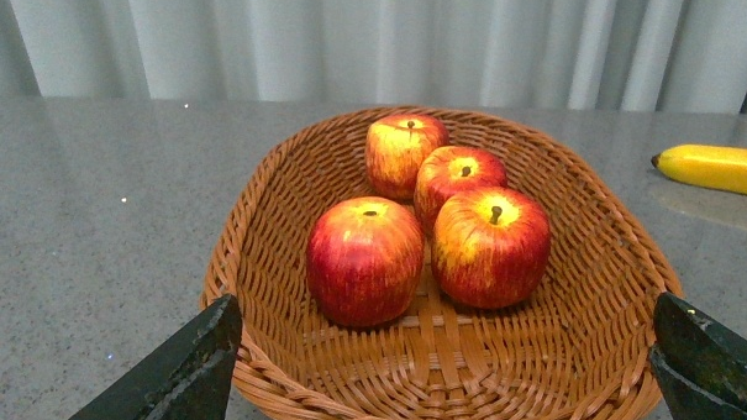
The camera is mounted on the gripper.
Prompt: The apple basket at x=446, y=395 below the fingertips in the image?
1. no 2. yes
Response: 2

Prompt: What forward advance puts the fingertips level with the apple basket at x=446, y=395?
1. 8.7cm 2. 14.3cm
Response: 1

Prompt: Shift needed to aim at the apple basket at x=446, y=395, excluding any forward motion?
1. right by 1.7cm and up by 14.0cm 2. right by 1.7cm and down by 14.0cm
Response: 2

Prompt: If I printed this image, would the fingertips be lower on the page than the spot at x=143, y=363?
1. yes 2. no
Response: 2

